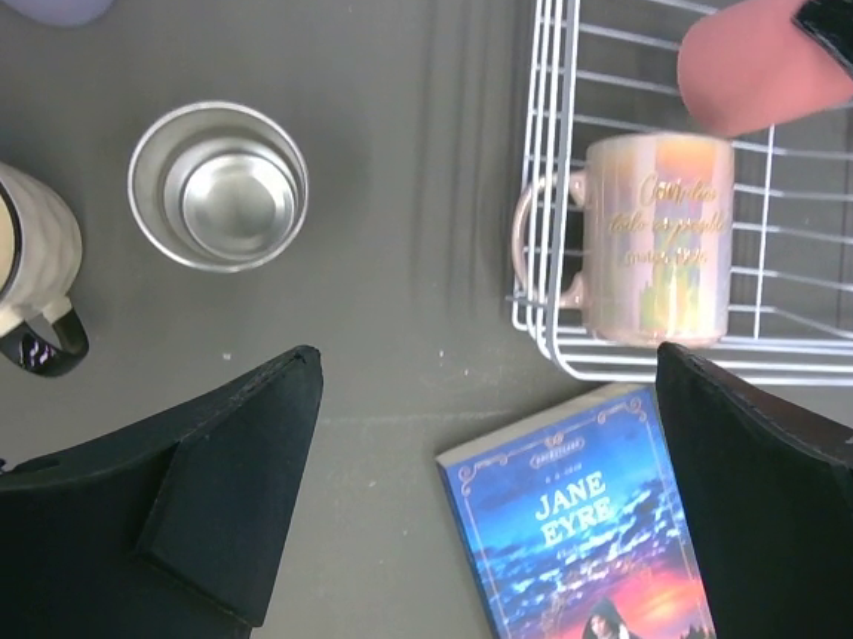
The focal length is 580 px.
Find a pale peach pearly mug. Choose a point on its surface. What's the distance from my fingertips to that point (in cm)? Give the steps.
Where the fingertips would meet: pixel (486, 358), depth: about 14.9 cm
Pale peach pearly mug: pixel (654, 193), depth: about 31.1 cm
Forward = object depth - fingertip depth = 31.1 - 14.9 = 16.2 cm
Right of the fingertips: about 9.2 cm
Down from the fingertips: about -6.8 cm
Total distance = sqrt(forward^2 + right^2 + down^2) = sqrt(16.2^2 + 9.2^2 + (-6.8)^2) = 19.8 cm
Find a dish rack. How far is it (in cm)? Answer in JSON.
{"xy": [838, 261], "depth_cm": 47.8}
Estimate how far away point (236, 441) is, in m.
0.101
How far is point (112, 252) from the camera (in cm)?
32.3
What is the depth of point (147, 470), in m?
0.075
